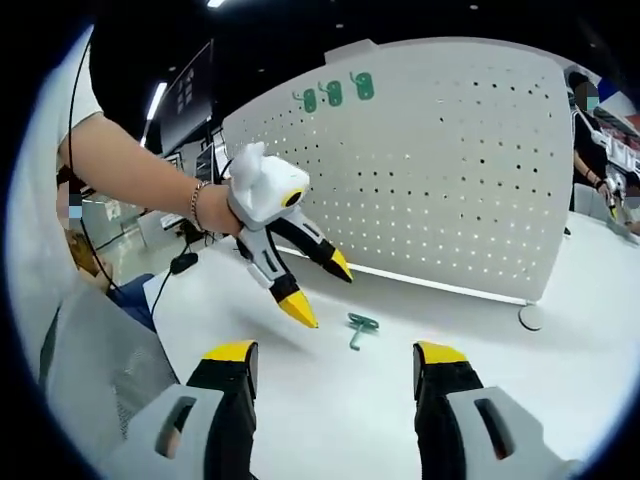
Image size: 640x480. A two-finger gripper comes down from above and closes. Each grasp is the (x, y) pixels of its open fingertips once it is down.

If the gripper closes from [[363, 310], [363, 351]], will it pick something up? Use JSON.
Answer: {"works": true}

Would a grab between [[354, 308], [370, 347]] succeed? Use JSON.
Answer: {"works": true}

